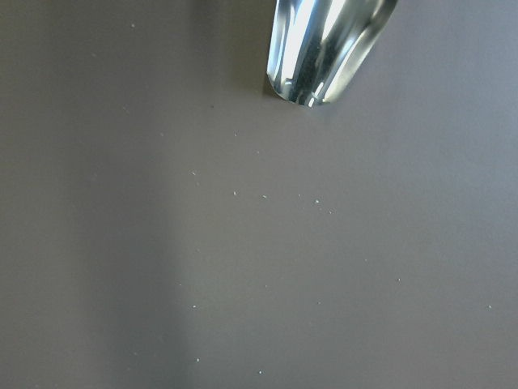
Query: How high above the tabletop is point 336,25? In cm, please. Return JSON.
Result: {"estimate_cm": 2.4}
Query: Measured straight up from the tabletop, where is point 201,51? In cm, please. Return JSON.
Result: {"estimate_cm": 0.0}
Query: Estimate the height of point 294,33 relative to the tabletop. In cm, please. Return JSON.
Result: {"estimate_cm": 2.3}
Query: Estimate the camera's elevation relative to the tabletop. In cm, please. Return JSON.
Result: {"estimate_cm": 35.2}
